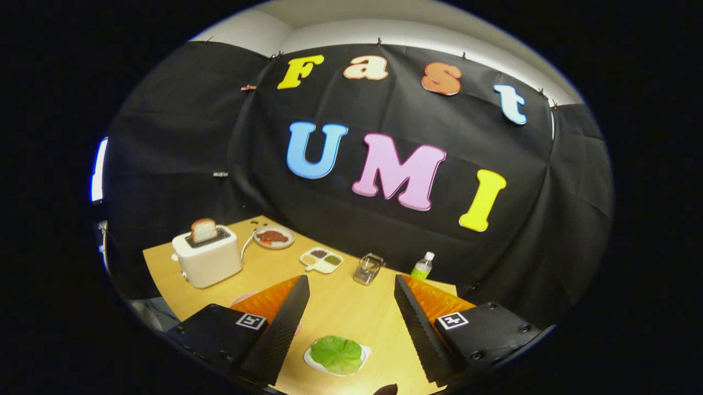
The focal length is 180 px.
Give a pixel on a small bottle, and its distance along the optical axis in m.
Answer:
(421,267), 0.545 m

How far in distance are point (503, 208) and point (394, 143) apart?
1.956 feet

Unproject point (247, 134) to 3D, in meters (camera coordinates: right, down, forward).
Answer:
(-0.712, -0.523, 0.927)

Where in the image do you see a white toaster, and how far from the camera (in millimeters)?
(208,258), 346 millimeters

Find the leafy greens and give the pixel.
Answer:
(336, 353)

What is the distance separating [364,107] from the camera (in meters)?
0.696

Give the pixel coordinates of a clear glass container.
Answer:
(367, 268)

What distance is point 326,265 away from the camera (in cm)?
66.5

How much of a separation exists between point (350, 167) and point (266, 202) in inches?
22.66

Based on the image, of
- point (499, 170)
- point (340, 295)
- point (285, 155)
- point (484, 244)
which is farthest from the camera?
point (285, 155)

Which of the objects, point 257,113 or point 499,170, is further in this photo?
point 257,113

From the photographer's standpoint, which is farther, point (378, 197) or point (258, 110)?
point (258, 110)

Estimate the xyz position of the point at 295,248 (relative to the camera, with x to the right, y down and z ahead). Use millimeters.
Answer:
(-273, 222, 747)

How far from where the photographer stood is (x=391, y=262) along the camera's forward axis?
2.642 feet

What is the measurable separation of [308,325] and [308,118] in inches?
38.15

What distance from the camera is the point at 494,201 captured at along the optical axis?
614mm

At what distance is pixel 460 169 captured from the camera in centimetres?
63.8

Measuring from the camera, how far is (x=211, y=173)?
84.1 cm

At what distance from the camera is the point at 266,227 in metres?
0.803

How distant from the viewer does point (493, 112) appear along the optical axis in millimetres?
522

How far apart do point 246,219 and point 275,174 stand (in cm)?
45.9

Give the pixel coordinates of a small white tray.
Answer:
[363, 356]
